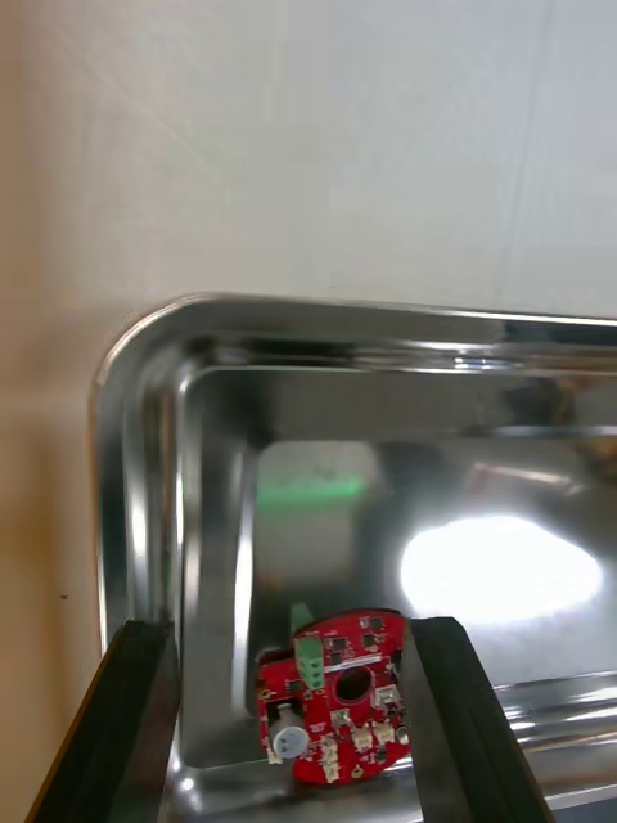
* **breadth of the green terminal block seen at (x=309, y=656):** 1.2 centimeters
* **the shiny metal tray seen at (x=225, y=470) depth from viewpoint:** 20.0 centimeters
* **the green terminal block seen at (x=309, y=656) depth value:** 22.1 centimeters
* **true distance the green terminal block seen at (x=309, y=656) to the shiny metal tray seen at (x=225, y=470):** 9.4 centimeters
